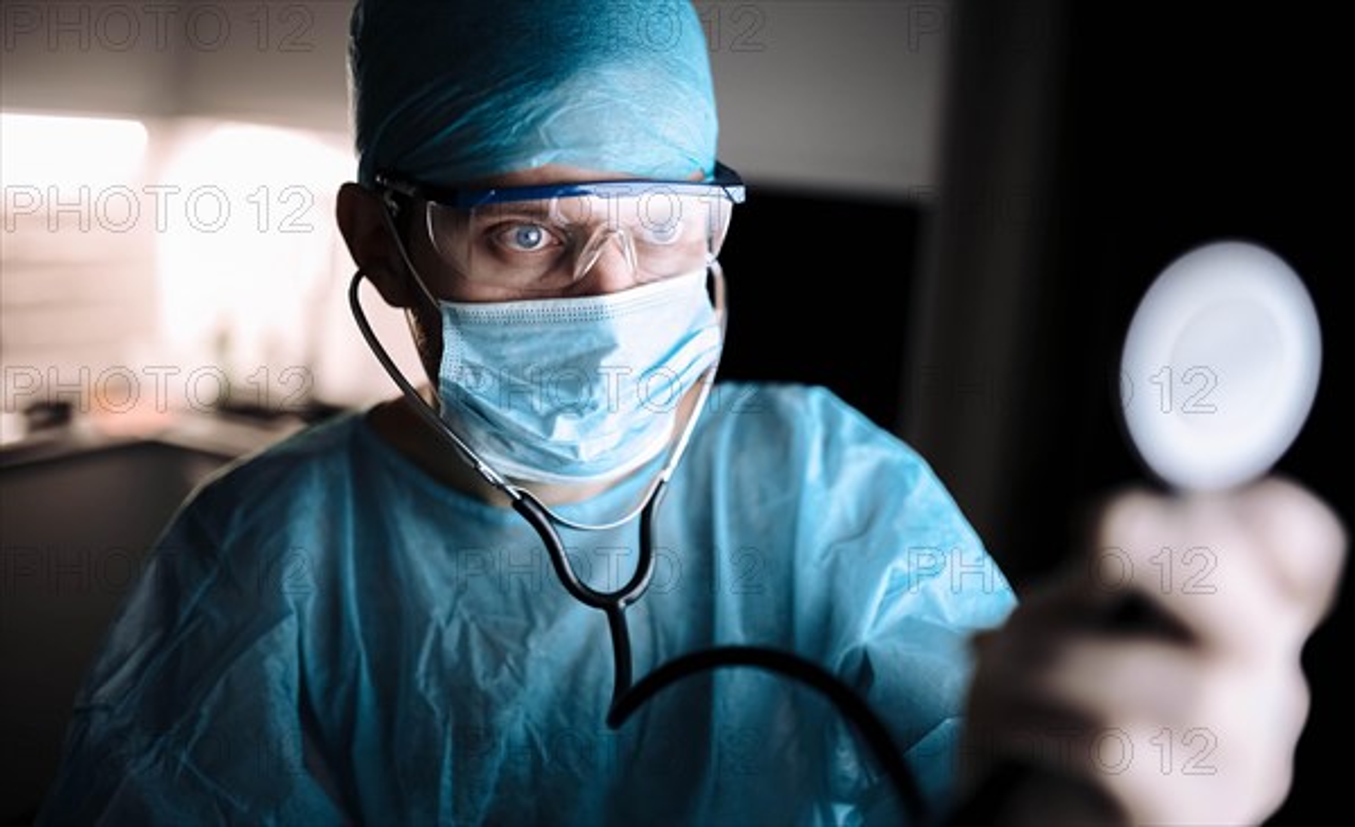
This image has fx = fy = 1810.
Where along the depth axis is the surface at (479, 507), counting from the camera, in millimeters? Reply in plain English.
The camera depth at the surface at (479, 507) is 907 mm.
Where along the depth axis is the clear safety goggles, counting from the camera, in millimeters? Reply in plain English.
The camera depth at the clear safety goggles is 843 mm.
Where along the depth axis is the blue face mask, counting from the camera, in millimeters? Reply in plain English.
The camera depth at the blue face mask is 860 mm.
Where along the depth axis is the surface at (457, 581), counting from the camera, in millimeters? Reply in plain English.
The camera depth at the surface at (457, 581) is 903 mm.
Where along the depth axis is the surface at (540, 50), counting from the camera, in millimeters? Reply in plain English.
The camera depth at the surface at (540, 50) is 841 mm.
